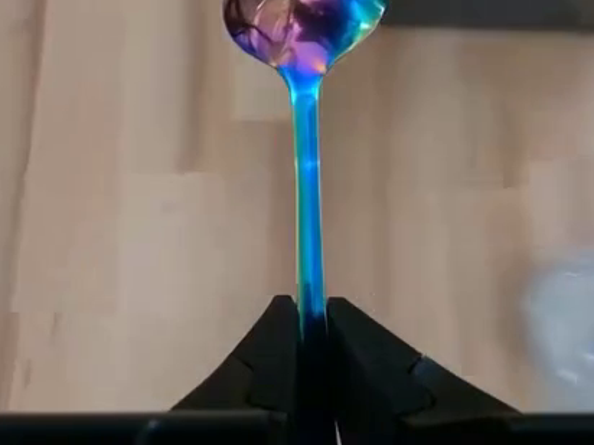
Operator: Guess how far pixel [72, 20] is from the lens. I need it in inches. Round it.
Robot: 9 inches.
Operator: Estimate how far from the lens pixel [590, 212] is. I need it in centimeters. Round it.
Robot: 22 centimeters.
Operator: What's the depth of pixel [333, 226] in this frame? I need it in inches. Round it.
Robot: 8 inches.
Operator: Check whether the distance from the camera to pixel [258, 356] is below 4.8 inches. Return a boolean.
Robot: True
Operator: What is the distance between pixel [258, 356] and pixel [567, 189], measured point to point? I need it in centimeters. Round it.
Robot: 20 centimeters.
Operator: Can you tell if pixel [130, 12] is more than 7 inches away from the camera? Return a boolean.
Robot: True
